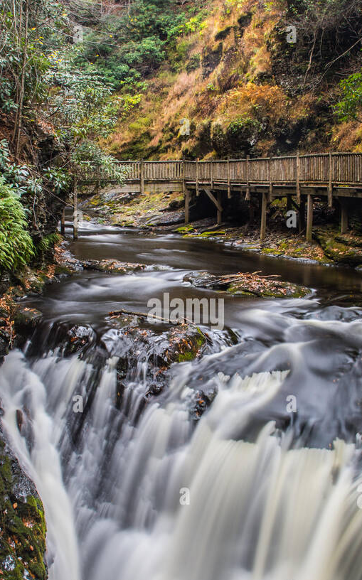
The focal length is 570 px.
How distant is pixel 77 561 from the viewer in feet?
22.5

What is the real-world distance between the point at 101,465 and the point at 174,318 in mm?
3704

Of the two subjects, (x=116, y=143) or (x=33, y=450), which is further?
(x=116, y=143)

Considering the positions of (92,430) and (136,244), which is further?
(136,244)

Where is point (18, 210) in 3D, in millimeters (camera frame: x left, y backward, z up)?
(2089, -7416, 1009)

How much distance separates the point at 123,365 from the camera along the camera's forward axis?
8.69 metres

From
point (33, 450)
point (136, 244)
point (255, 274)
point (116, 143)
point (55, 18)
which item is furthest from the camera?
point (116, 143)

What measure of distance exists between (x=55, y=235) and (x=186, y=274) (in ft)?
12.2

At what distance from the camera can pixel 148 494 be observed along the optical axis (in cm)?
738

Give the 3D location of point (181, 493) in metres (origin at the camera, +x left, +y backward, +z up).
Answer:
(0.00, -7.27, -2.70)

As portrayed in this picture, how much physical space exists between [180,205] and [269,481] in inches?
952

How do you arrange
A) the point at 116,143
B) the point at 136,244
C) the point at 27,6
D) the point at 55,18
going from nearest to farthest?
the point at 27,6 < the point at 55,18 < the point at 136,244 < the point at 116,143

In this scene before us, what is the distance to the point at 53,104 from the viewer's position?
587 inches

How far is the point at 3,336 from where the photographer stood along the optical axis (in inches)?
324

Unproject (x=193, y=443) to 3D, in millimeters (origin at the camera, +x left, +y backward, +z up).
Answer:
(-177, -7660, -2136)

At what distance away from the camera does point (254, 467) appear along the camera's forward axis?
724 centimetres

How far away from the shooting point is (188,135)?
104ft

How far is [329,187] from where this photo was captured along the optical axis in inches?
699

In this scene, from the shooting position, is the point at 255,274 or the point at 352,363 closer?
the point at 352,363

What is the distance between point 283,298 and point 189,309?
8.43 feet

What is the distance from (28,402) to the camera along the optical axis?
28.4ft

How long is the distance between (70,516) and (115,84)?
3621 cm

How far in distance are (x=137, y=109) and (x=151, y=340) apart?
106 ft
